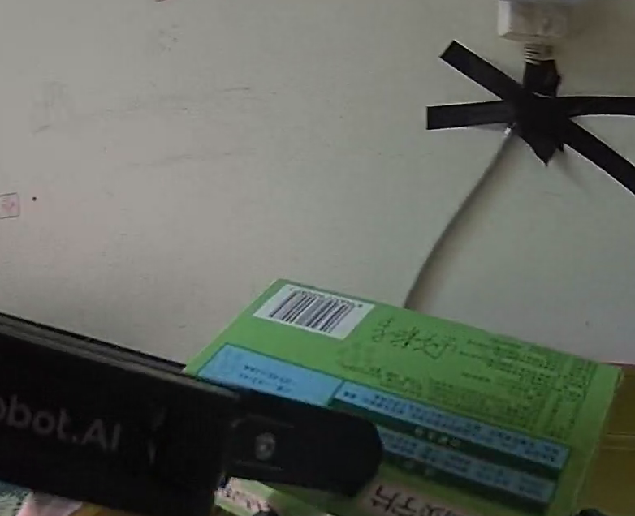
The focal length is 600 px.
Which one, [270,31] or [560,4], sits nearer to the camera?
[560,4]

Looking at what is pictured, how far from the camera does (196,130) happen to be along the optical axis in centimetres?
50.3

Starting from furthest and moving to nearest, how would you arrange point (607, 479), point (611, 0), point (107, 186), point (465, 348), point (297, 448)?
point (107, 186)
point (611, 0)
point (607, 479)
point (465, 348)
point (297, 448)

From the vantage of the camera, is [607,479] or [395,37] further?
[395,37]

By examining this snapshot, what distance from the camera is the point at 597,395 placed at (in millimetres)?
127

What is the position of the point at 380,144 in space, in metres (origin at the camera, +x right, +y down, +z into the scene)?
(0.047, -0.090, 0.471)

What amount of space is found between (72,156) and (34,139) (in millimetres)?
53

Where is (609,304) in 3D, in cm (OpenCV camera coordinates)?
(23.1, 3.2, 44.3)

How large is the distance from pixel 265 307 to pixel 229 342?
0.018 metres

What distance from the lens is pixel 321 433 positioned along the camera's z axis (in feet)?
0.401

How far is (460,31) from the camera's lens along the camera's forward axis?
44.7cm

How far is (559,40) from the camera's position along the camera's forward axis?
16.20 inches

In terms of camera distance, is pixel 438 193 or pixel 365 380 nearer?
pixel 365 380

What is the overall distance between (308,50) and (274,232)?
0.151 meters

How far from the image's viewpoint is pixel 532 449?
121 mm

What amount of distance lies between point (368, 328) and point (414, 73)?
13.07 inches

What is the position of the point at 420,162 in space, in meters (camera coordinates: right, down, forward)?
(0.077, -0.075, 0.465)

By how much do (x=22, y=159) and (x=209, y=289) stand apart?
242mm

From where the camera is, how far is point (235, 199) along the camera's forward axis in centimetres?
50.2

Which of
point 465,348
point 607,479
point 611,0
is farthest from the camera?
point 611,0

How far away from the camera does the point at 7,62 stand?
0.540 metres

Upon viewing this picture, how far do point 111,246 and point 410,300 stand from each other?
0.896 ft

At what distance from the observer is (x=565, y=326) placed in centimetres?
45.4
